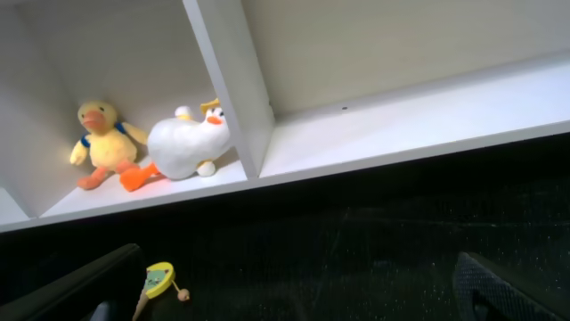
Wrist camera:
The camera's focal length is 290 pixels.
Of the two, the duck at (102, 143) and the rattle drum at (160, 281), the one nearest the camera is the rattle drum.
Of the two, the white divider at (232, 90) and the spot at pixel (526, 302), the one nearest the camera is the spot at pixel (526, 302).
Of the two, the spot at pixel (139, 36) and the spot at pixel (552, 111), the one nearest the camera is the spot at pixel (552, 111).
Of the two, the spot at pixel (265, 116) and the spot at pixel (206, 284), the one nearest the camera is the spot at pixel (206, 284).
